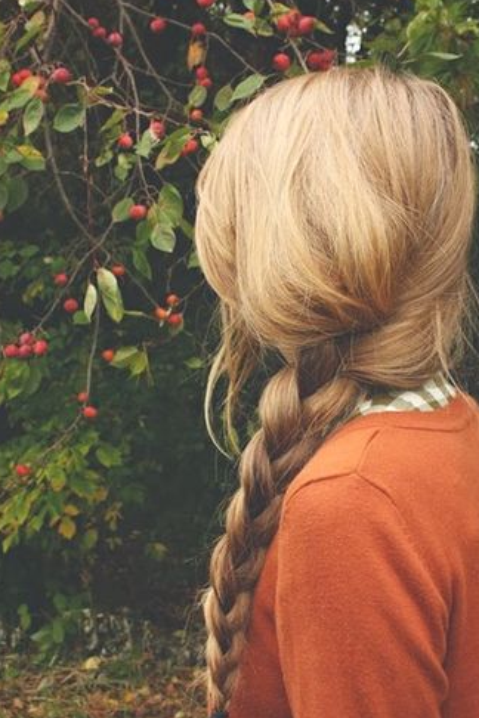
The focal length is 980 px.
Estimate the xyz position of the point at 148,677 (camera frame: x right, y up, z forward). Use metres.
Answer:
(-0.41, -1.44, 4.38)

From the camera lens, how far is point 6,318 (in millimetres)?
4338

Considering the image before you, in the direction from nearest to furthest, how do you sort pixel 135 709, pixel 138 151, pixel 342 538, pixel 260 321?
pixel 342 538
pixel 260 321
pixel 138 151
pixel 135 709

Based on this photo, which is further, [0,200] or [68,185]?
[68,185]

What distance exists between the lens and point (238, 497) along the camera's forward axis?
3.87 feet

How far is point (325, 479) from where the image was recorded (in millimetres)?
929

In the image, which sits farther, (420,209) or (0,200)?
(0,200)

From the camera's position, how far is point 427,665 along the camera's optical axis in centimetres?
92

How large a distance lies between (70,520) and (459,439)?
2.84 metres

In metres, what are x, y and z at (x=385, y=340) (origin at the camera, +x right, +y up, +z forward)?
(0.16, 0.02, 1.06)

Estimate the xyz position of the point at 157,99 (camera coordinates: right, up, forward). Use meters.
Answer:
(-0.34, 1.06, 4.08)

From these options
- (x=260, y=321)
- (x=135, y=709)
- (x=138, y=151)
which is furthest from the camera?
(x=135, y=709)

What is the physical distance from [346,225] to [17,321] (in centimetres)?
344

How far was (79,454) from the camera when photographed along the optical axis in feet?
11.4

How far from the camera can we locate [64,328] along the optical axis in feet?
13.0

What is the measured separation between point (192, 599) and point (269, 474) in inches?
159

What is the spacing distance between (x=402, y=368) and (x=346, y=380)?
62mm

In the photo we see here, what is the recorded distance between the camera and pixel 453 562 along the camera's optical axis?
0.97m

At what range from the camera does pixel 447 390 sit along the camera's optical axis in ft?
3.70

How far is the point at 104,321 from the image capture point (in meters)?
4.39

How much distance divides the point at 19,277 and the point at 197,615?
191 cm

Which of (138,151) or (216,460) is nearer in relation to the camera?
(138,151)

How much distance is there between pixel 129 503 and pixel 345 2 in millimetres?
2439
